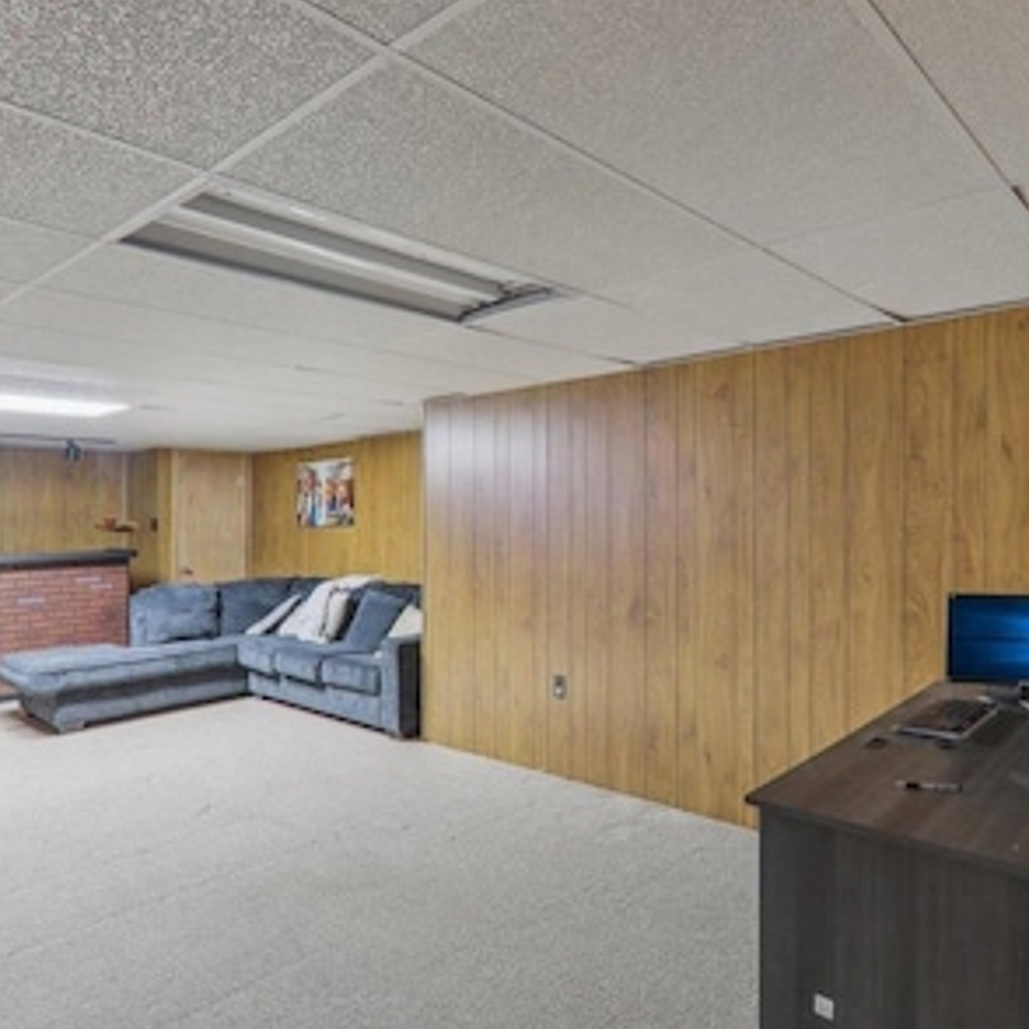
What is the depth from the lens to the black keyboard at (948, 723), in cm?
243.4
